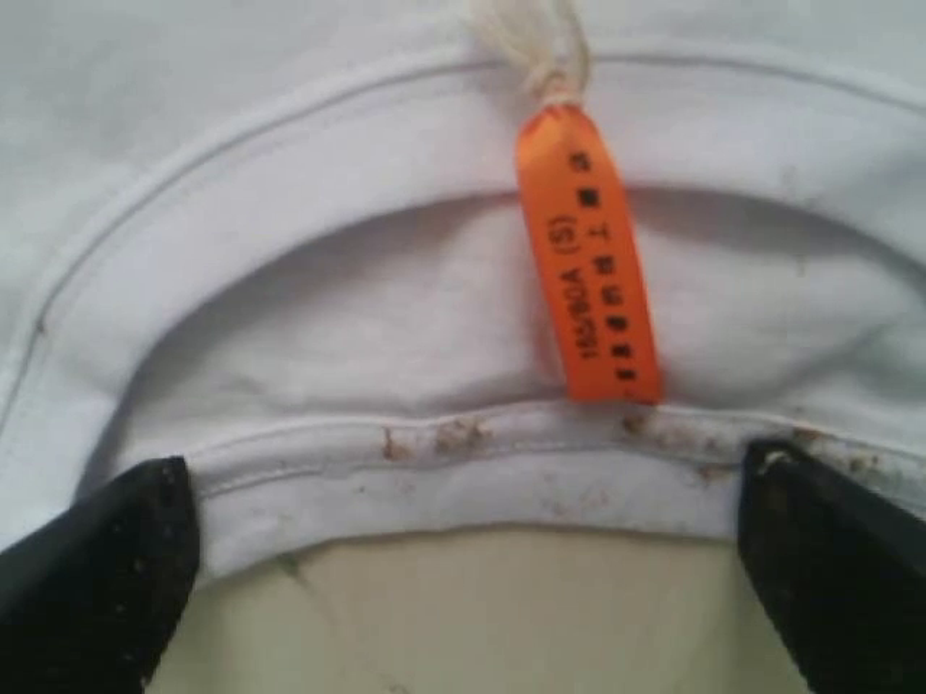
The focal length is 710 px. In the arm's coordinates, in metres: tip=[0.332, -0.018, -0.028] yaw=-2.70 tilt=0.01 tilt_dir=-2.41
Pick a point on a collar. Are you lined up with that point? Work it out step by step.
Collar: pixel (436, 463)
Spot straight below the gripper: (470, 506)
Gap right in the picture ≈ -0.005 m
Gap up in the picture ≈ 0.010 m
Picture right, in the arm's axes = (cos(yaw), sin(yaw)) = (cos(-2.70), sin(-2.70)) = (-0.904, -0.427)
Picture up, in the arm's axes = (-sin(yaw), cos(yaw)) = (0.427, -0.904)
Move = gap right × picture right + gap up × picture up = -0.005 × (-0.904, -0.427) + 0.010 × (0.427, -0.904) = (0.009, -0.007) m
New position = tip + move = (0.332, -0.018) + (0.009, -0.007) = (0.341, -0.025) m
Distance to move = √(0.009² + (-0.007)²) = 0.011 m
Lined up (within 0.02 m)? 0.011 < 0.02, so yes
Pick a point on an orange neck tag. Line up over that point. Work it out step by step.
Orange neck tag: pixel (586, 260)
Spot straight below the gripper: (470, 506)
Gap right in the picture ≈ 0.015 m
Gap up in the picture ≈ 0.046 m
Picture right, in the arm's axes = (cos(yaw), sin(yaw)) = (cos(-2.70), sin(-2.70)) = (-0.904, -0.427)
Picture up, in the arm's axes = (-sin(yaw), cos(yaw)) = (0.427, -0.904)
Move = gap right × picture right + gap up × picture up = 0.015 × (-0.904, -0.427) + 0.046 × (0.427, -0.904) = (0.006, -0.048) m
New position = tip + move = (0.332, -0.018) + (0.006, -0.048) = (0.338, -0.066) m
Distance to move = √(0.006² + (-0.048)²) = 0.048 m
Lined up before the move (within 0.02 m)? 0.048 ≥ 0.02, so no
